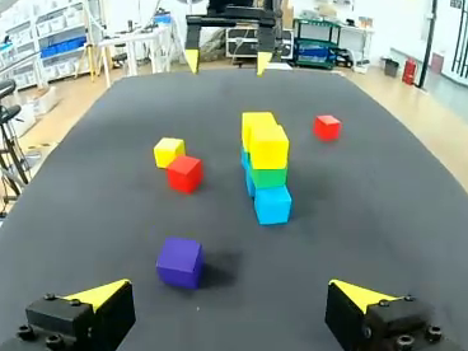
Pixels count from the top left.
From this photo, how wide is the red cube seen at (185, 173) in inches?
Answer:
Roughly 1.5 in.
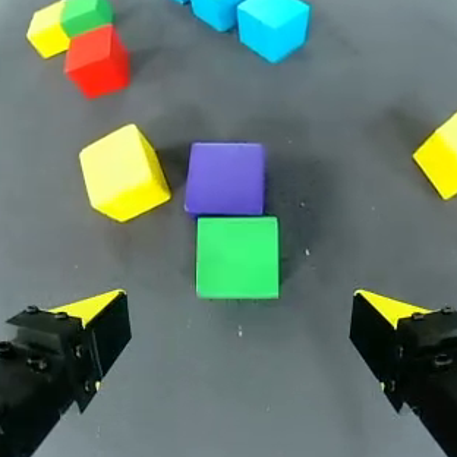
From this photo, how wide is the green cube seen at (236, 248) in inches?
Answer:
Roughly 1.1 in.
